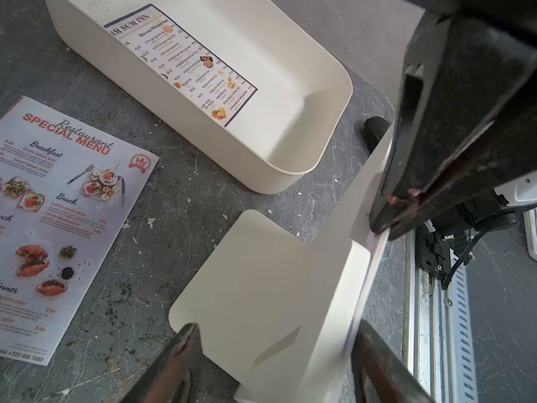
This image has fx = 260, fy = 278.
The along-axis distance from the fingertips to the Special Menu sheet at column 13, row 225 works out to 0.125 meters.
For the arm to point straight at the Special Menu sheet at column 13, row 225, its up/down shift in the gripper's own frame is 0.037 meters down.
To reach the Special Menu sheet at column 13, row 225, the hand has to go left.
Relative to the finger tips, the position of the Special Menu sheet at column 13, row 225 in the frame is higher.
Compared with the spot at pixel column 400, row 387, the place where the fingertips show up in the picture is higher.
